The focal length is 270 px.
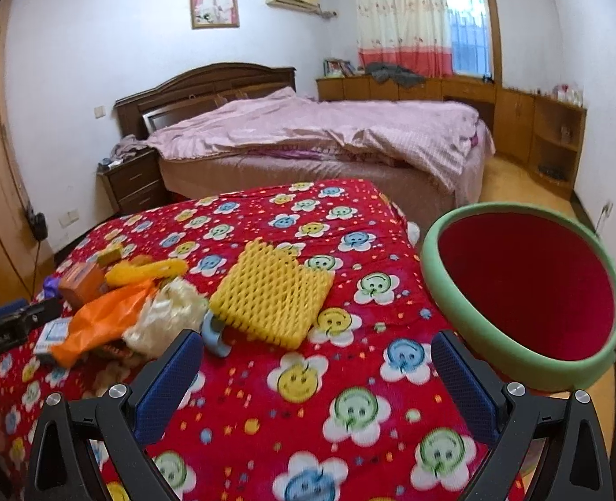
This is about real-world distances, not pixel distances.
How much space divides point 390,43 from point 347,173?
306.0cm

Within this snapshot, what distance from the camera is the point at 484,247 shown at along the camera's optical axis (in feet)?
0.980

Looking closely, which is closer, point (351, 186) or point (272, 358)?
point (272, 358)

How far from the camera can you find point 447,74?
2.405 meters

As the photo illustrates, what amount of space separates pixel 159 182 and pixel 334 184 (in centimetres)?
174.9

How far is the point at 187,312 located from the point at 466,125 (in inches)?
61.08

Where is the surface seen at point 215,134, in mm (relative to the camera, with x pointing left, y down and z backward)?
(582, -720, -1519)

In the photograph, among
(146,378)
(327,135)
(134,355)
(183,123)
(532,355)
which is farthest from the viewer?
(183,123)

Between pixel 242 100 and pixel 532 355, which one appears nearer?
pixel 532 355

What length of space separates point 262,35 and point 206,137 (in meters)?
1.872

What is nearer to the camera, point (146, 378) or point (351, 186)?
point (146, 378)

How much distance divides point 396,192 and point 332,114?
1053 mm

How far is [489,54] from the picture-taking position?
2.029 metres

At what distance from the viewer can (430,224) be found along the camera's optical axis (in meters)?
0.743

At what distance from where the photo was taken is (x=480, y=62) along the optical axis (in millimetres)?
2214

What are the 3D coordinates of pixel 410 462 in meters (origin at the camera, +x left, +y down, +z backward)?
(-0.053, 0.113, -0.104)

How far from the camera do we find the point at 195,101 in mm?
1978

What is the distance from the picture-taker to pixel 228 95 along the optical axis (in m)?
2.209

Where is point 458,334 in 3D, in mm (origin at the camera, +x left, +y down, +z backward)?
(-108, 61, -169)

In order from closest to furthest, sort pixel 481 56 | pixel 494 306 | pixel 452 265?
pixel 452 265
pixel 494 306
pixel 481 56

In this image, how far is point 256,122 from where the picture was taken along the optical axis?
163.5 cm

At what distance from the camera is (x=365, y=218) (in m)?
0.318

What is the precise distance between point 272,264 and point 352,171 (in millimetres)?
695
